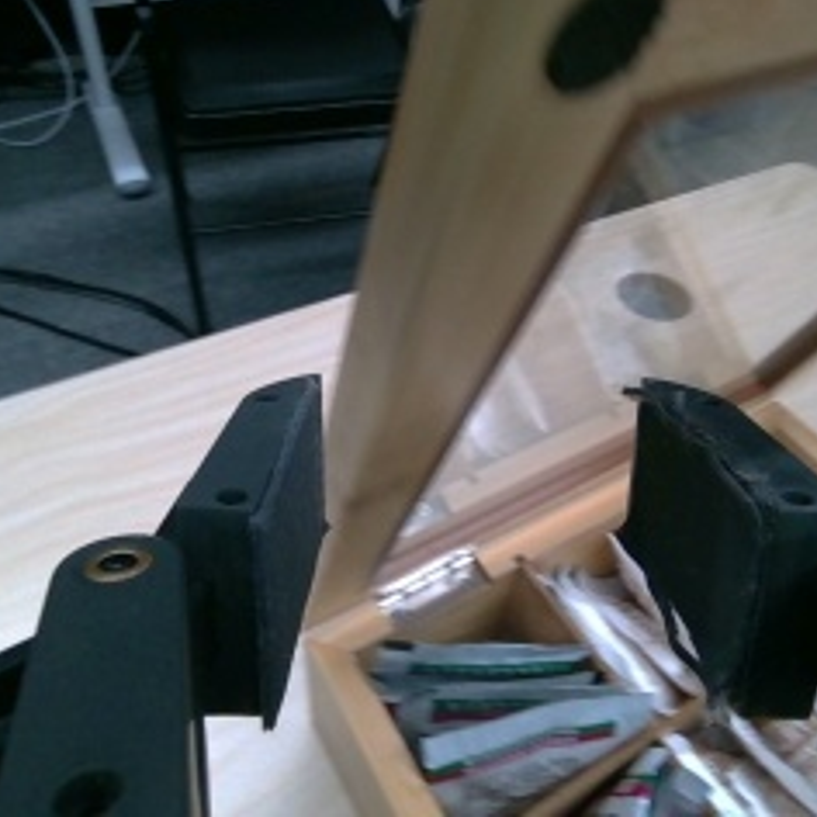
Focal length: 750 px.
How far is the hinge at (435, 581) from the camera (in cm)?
26.7
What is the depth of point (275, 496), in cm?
7.9
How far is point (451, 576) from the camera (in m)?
0.261
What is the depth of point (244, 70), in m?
1.119
